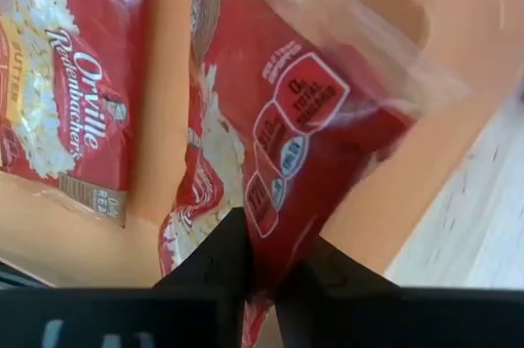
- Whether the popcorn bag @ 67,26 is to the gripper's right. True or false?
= False.
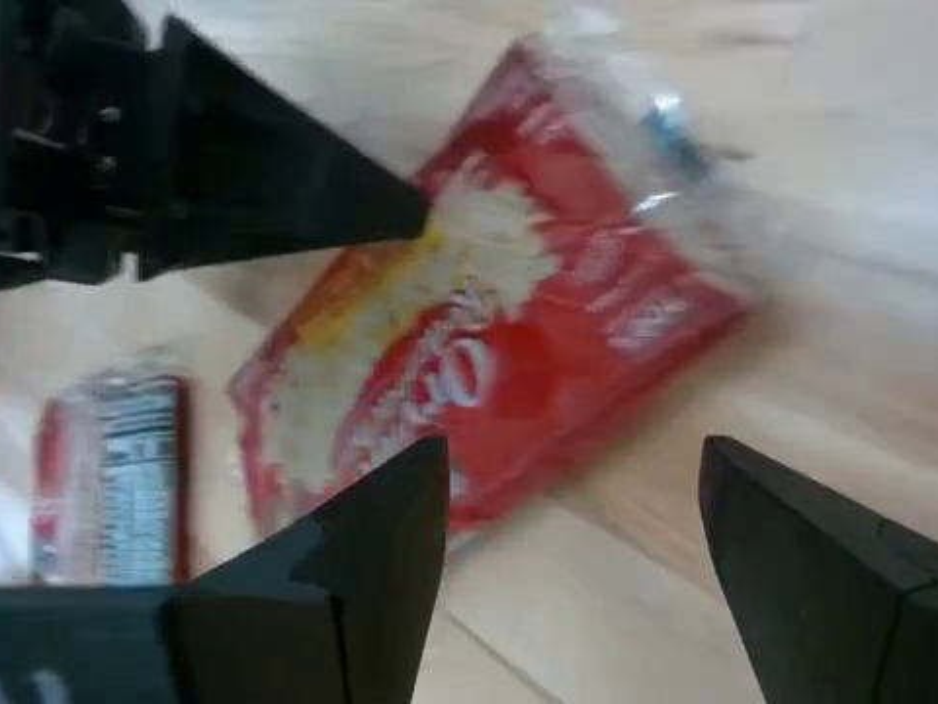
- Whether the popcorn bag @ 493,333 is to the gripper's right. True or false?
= False.
